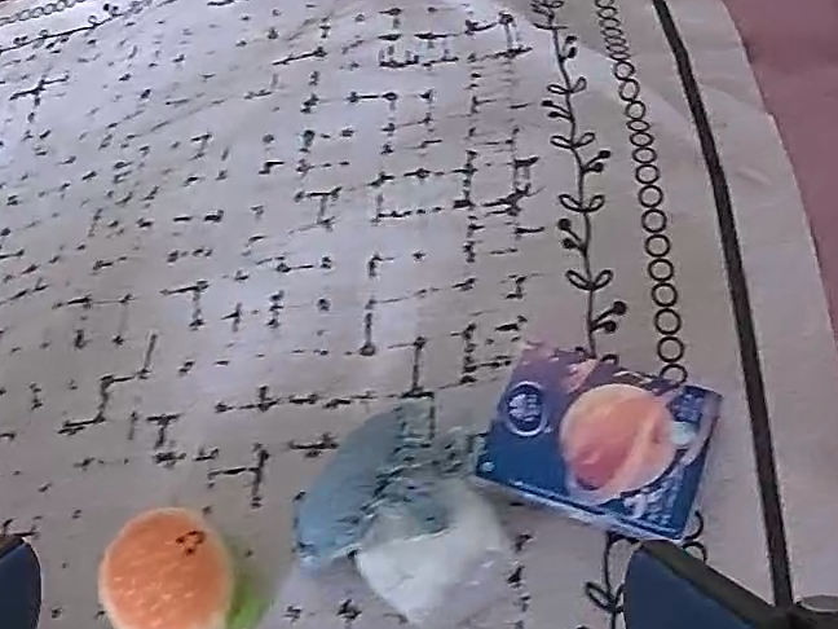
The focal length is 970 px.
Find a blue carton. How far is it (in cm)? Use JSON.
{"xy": [591, 439], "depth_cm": 29.6}
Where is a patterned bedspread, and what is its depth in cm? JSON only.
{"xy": [282, 170], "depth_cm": 45.4}
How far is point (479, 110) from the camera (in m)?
0.44
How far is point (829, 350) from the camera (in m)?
0.30
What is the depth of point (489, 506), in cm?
29.4
